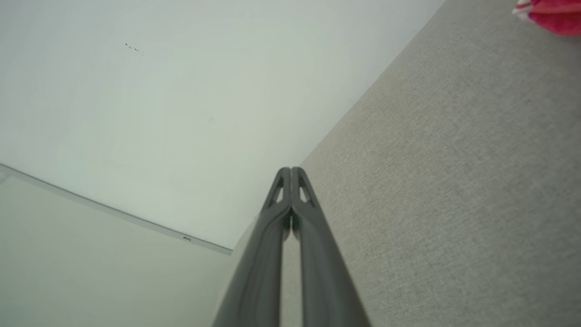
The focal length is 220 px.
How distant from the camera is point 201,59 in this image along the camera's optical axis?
1.871ft

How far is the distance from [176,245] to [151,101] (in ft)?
2.47

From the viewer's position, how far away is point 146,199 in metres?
0.94

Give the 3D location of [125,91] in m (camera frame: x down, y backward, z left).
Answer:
(-0.205, -0.641, 0.483)

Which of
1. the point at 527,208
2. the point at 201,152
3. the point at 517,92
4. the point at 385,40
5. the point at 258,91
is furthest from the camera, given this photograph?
the point at 201,152

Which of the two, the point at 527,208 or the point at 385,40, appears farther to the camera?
the point at 385,40

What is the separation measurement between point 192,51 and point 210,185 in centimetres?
47.5

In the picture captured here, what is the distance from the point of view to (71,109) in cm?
66.4

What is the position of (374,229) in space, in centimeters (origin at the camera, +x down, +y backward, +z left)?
(7.0, -22.6, -8.6)

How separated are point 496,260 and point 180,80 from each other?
0.70 metres

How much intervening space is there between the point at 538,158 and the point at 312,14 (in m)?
0.49

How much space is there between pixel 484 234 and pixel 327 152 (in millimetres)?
280

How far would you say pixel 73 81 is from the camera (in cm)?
61.1

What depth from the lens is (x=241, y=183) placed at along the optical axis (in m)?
0.83

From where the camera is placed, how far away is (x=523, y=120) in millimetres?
149

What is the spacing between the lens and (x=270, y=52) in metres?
0.54

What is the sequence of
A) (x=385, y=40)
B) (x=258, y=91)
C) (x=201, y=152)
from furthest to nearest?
(x=201, y=152), (x=258, y=91), (x=385, y=40)

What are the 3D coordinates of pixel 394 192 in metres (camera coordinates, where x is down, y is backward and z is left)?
(0.031, -0.223, -0.105)

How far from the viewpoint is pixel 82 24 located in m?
0.52

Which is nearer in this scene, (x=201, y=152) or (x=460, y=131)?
(x=460, y=131)

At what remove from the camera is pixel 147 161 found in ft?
2.65

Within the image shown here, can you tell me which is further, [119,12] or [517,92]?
[119,12]

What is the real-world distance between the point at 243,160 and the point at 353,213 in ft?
1.82
